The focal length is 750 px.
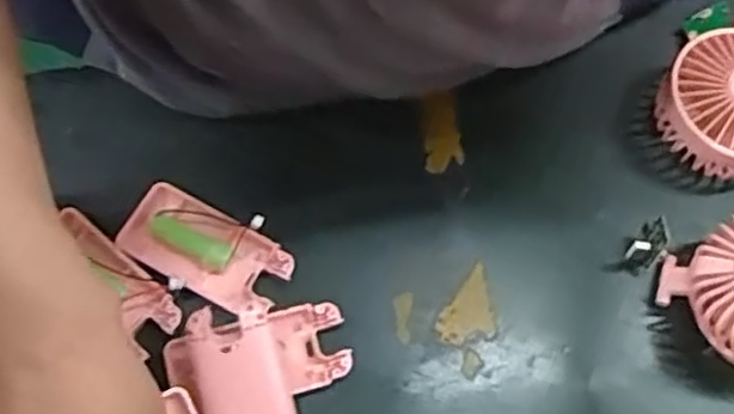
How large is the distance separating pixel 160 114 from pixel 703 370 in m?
0.350

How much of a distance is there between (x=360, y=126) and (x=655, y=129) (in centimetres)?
18.4

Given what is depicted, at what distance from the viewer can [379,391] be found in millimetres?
410

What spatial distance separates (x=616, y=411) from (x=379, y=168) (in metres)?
0.197

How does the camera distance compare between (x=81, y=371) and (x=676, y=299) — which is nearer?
(x=81, y=371)

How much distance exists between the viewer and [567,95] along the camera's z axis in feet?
1.579

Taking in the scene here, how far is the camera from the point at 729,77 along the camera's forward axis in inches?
17.09

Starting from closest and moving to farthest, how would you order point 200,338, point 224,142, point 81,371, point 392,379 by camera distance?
point 81,371 < point 200,338 < point 392,379 < point 224,142

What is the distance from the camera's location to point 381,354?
0.416 m

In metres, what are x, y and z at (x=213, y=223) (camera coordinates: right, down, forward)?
(-0.088, 0.009, 0.434)

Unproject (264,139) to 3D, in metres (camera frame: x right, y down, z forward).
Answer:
(-0.062, -0.041, 0.460)

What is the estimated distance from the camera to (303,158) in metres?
0.460

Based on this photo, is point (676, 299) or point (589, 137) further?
point (589, 137)

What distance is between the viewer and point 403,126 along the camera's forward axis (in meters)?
0.466

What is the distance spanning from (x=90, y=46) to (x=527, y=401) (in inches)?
12.46

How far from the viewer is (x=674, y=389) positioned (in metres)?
0.418

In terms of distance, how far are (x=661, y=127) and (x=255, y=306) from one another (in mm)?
269

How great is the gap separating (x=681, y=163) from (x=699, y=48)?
0.070 meters

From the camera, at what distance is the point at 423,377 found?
413 mm

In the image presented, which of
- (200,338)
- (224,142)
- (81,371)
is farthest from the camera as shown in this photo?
(224,142)

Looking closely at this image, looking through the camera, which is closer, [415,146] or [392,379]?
[392,379]

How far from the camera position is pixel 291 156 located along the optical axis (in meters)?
0.460

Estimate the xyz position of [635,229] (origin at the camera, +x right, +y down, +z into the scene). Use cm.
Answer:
(16.3, 1.3, 44.8)
